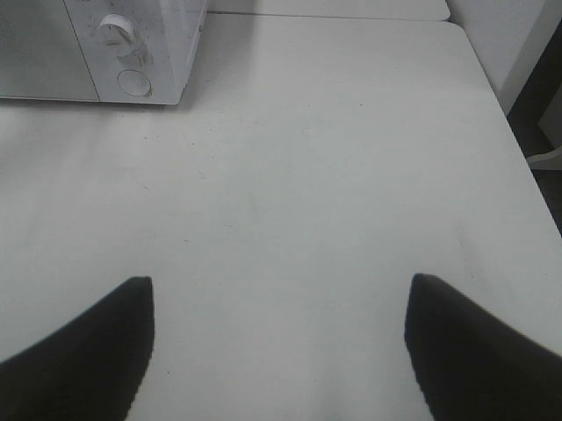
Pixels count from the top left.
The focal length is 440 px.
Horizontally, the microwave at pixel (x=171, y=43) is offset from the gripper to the left.
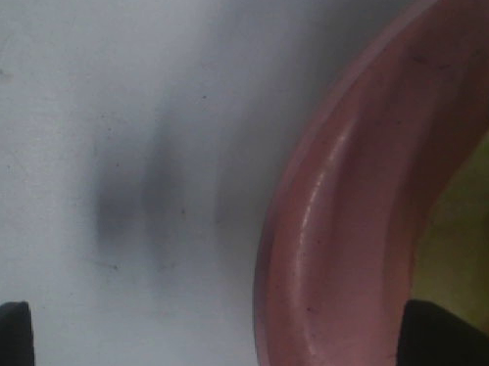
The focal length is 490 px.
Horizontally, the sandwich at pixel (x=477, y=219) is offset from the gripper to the right.
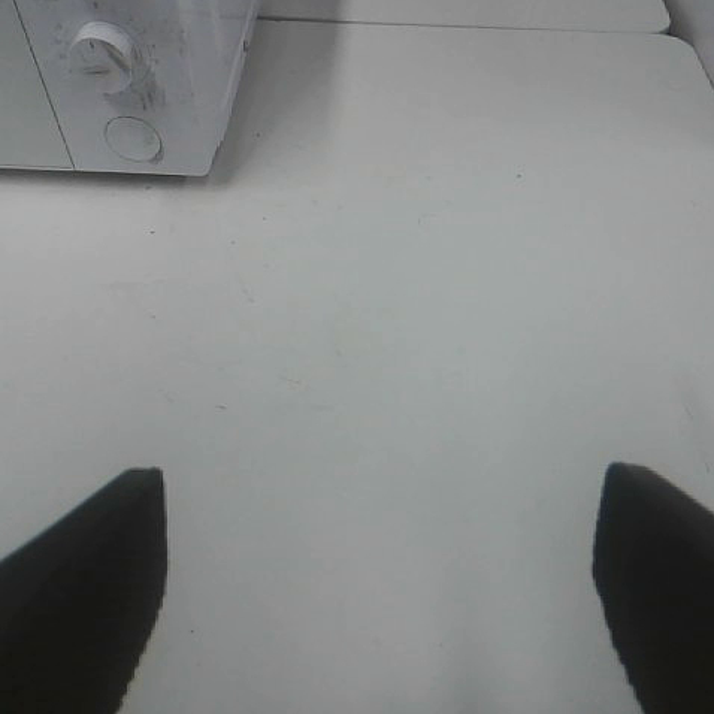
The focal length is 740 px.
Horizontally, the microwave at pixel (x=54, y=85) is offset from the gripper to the left.
